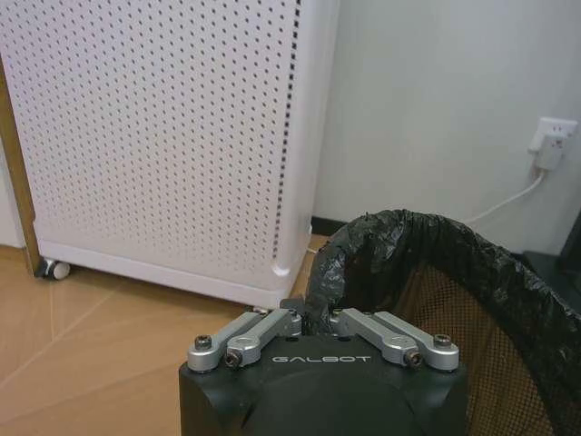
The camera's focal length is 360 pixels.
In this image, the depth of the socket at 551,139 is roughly 87.5 cm.
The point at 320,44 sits 56.9 cm from the camera.
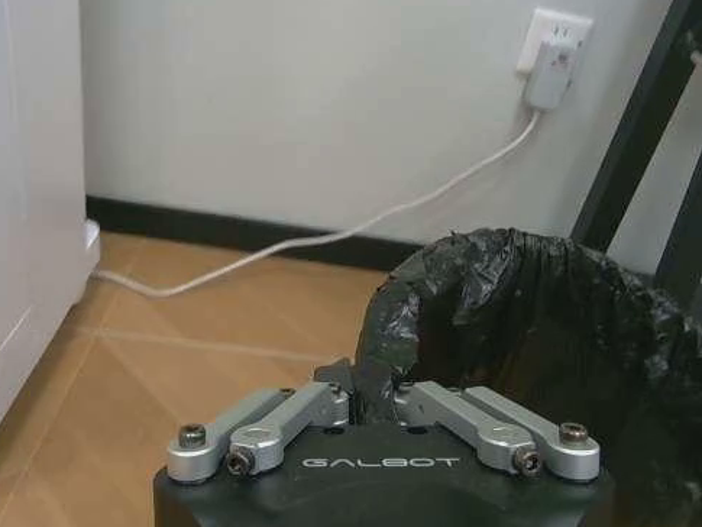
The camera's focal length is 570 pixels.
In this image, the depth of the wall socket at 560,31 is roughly 75.5 cm.
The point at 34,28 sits 44.5 cm from the camera.
